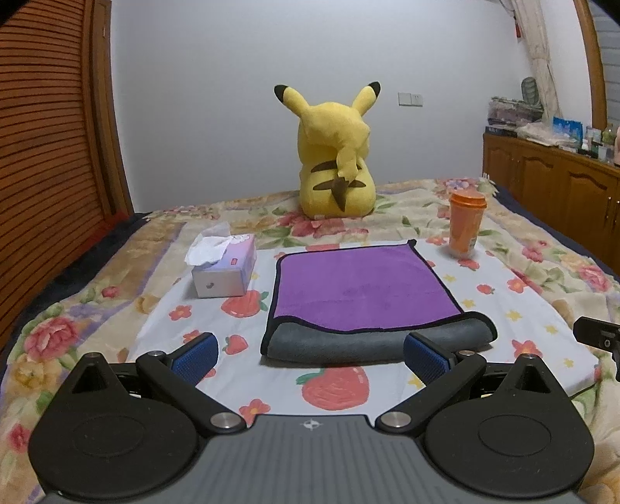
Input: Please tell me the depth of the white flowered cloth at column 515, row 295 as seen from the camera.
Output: 42.7 centimetres
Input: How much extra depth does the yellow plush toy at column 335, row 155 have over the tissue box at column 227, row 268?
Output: 31.9 centimetres
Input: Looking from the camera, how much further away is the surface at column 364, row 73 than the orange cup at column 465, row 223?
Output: 97.8 centimetres
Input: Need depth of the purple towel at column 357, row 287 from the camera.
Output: 48.7 centimetres
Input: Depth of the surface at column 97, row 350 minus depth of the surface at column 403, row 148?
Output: -138.1 centimetres
